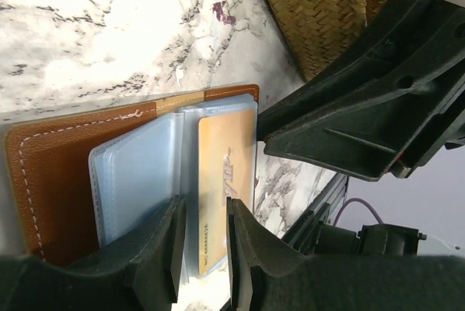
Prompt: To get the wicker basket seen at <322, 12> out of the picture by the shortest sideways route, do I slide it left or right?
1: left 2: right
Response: 2

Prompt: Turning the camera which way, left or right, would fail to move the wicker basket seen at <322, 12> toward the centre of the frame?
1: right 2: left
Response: 2

